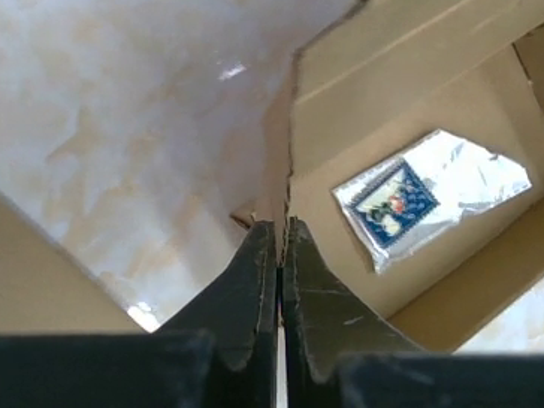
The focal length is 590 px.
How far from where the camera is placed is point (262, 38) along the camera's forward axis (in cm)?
27.4

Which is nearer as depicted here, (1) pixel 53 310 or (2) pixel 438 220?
(1) pixel 53 310

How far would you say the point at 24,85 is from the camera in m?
0.238

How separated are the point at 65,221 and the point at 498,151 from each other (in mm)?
222

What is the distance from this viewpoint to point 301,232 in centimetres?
13.4

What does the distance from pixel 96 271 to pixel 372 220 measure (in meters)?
0.131

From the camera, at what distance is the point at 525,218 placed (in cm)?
31.5

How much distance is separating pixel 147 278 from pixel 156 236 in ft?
0.061

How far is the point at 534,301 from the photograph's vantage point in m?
0.337

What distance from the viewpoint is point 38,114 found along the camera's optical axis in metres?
0.240

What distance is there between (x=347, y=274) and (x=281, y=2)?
136 mm

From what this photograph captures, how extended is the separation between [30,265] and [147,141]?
2.74 inches

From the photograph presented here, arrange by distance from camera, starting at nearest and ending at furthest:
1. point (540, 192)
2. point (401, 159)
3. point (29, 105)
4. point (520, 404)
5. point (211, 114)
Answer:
point (520, 404) < point (29, 105) < point (211, 114) < point (401, 159) < point (540, 192)

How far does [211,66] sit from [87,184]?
77 millimetres

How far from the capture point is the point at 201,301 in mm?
95

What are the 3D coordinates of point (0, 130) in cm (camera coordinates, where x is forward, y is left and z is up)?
(23.5, 11.0, 3.0)

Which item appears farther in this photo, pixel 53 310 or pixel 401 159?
pixel 401 159

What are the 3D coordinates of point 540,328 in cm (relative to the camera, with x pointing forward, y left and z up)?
(33.9, -15.5, -7.1)

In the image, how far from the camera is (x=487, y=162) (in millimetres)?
310

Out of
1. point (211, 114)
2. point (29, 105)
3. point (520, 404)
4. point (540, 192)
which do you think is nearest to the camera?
point (520, 404)

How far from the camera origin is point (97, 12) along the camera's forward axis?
0.247 meters

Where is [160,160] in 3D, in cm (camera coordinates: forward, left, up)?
(25.9, 4.9, 1.9)

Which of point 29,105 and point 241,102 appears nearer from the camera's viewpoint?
point 29,105
